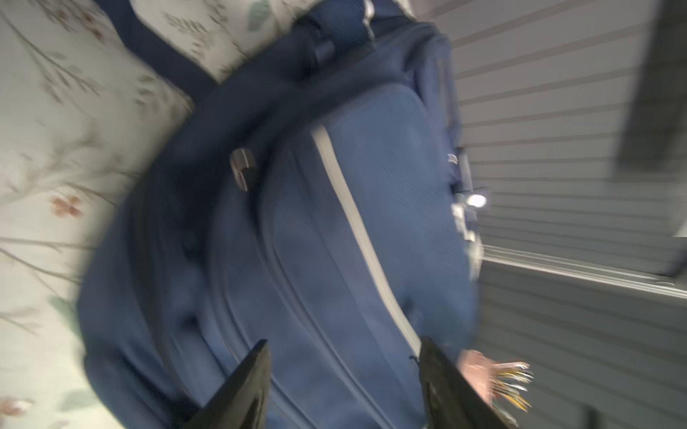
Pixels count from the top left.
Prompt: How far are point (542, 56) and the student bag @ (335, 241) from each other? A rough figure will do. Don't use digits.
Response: Forty-seven centimetres

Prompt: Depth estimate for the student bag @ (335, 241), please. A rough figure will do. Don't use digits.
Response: Thirteen centimetres

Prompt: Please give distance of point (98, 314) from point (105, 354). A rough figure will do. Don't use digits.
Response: Two centimetres

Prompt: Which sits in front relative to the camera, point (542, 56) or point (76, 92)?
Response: Point (76, 92)

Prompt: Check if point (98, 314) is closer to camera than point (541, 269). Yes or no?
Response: Yes

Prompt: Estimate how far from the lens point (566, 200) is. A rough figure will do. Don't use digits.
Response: Fifty-seven centimetres

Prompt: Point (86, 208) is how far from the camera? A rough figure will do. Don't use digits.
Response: Fourteen centimetres

